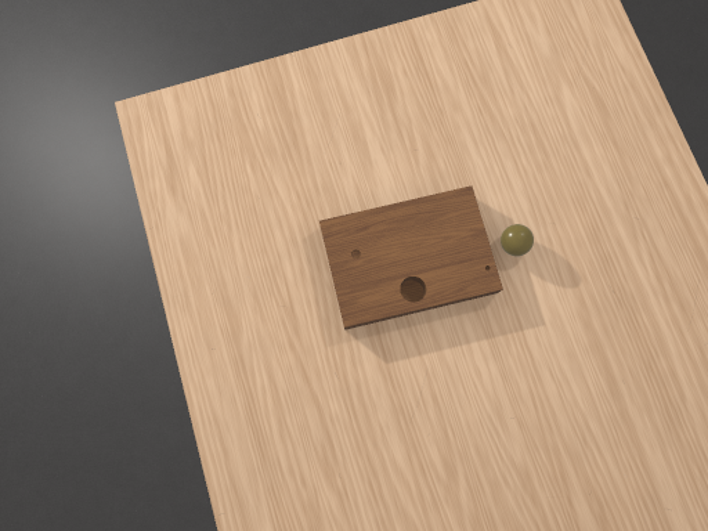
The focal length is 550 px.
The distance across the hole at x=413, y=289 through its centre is 1.2 inches.
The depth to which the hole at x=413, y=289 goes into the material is 1.0 inches.
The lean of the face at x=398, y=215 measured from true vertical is 90 degrees.
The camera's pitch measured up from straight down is 12 degrees.
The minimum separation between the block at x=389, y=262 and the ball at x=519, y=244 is 0.7 inches.
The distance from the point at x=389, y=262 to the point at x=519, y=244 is 6.2 inches.
